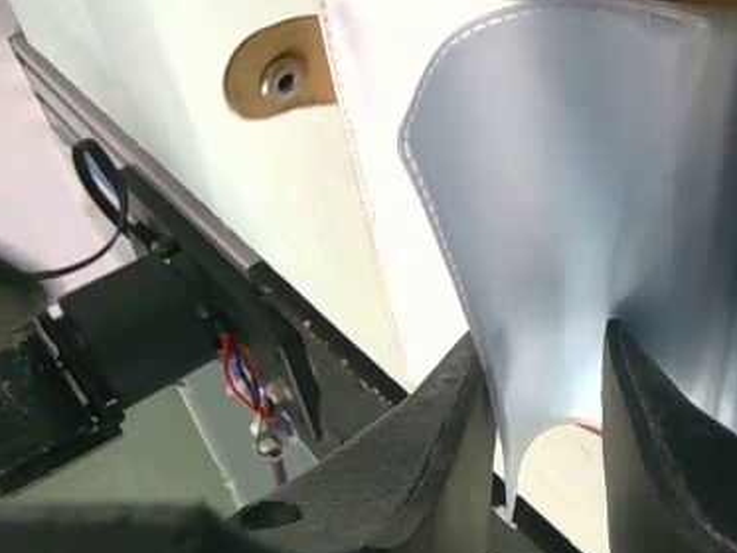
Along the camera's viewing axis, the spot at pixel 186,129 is 38cm out.
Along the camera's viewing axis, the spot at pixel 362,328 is 31cm out.
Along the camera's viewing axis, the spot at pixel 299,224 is 31cm out.
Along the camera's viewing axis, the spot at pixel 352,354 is 33cm out.
